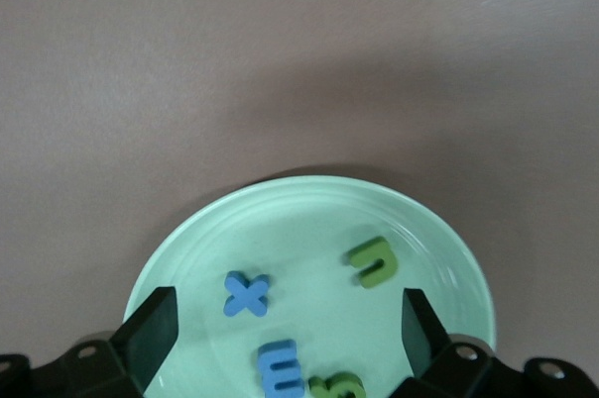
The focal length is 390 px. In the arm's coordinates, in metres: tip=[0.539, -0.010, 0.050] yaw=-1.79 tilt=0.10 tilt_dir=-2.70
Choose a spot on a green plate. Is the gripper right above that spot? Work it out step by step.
Green plate: pixel (291, 220)
Going straight down, the gripper lands at: (289, 258)
Error right in the image ≈ 0.001 m
Error up in the image ≈ 0.023 m
Image right, in the arm's axes = (cos(yaw), sin(yaw)) = (cos(-1.79), sin(-1.79)) = (-0.217, -0.976)
Image up, in the arm's axes = (-sin(yaw), cos(yaw)) = (0.976, -0.217)
Move = error right * image right + error up * image up = 0.001 * (-0.217, -0.976) + 0.023 * (0.976, -0.217) = (0.022, -0.006) m
Target = tip + move = (0.539, -0.010) + (0.022, -0.006) = (0.561, -0.016) m
Length of the move = sqrt(0.022^2 + (-0.006)^2) = 0.023 m
Lined up (within 0.02 m)? 0.023 >= 0.02, so no
